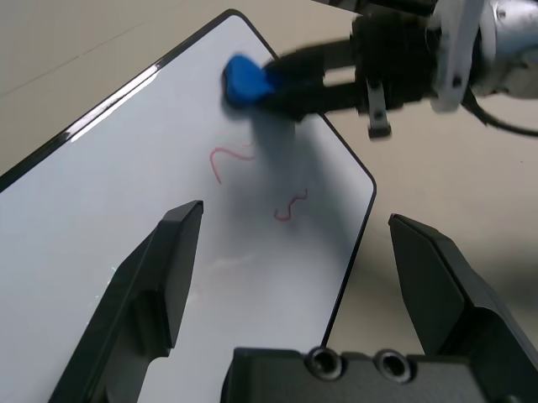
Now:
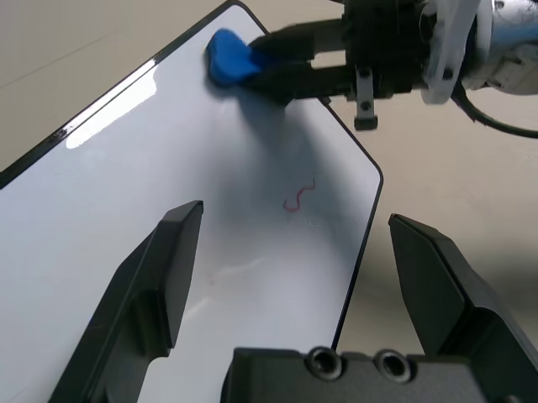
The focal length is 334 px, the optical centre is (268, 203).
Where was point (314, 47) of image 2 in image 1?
moved
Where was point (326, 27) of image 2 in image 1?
moved
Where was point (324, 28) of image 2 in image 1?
moved
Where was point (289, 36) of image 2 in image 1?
moved
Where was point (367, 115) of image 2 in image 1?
moved
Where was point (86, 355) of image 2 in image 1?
on the gripper
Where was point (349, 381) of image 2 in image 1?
on the gripper
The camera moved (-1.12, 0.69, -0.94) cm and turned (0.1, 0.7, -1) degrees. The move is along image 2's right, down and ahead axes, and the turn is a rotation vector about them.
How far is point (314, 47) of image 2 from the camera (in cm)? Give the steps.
In image 1: it moved, so can't triangulate
Depth by eye ≈ 24.1 cm
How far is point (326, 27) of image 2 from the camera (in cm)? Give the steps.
In image 1: it moved, so can't triangulate
Depth by eye ≈ 23.3 cm
